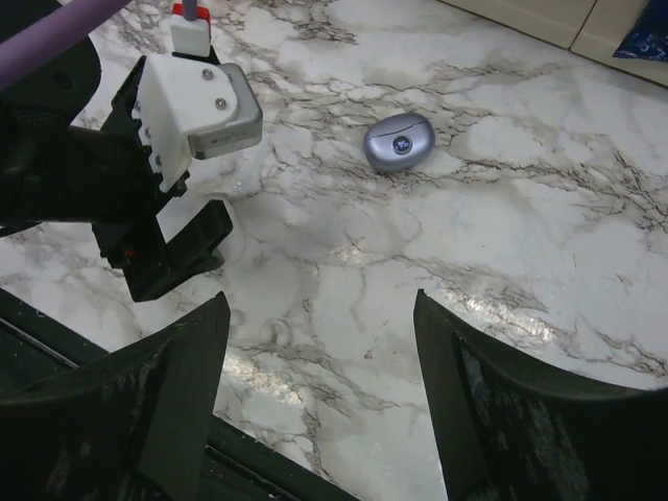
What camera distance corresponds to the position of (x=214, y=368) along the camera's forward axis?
0.131 m

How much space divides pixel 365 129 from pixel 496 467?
0.351 m

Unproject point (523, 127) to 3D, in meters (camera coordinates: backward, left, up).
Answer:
(-0.369, -0.169, 0.113)

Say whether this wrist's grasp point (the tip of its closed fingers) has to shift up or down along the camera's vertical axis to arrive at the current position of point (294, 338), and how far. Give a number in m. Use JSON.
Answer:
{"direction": "down", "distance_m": 0.056}

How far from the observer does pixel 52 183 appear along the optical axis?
0.200 metres

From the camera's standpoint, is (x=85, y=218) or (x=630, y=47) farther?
(x=630, y=47)

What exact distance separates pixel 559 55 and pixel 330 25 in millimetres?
222

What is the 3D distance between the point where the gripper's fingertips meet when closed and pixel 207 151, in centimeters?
12.0

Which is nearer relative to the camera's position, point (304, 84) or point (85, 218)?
point (85, 218)

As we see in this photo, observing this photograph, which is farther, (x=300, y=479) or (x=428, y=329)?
(x=300, y=479)

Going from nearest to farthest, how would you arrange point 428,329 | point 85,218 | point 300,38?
point 428,329 → point 85,218 → point 300,38

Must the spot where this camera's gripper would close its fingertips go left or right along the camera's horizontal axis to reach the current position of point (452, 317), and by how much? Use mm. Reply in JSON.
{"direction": "right", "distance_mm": 40}

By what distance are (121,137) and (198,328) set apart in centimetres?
18.0

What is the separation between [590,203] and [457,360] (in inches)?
12.78

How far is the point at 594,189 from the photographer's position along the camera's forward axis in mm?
351

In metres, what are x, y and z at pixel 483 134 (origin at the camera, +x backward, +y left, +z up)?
(-0.372, -0.134, 0.108)

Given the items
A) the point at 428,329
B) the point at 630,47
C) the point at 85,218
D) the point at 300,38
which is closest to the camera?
the point at 428,329

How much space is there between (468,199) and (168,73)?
0.853ft

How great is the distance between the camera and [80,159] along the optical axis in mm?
210

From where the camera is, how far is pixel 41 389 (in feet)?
0.237

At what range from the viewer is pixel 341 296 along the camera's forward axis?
1.195 feet

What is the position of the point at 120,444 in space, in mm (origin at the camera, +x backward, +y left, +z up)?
(-75, 40, -35)

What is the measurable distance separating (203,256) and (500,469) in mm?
226

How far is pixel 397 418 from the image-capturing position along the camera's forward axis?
340 millimetres

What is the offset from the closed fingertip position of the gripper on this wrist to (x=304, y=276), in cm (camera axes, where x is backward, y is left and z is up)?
(-22.3, 2.3, -0.1)

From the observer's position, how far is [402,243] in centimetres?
36.5

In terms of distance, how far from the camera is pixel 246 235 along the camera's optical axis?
1.268 feet
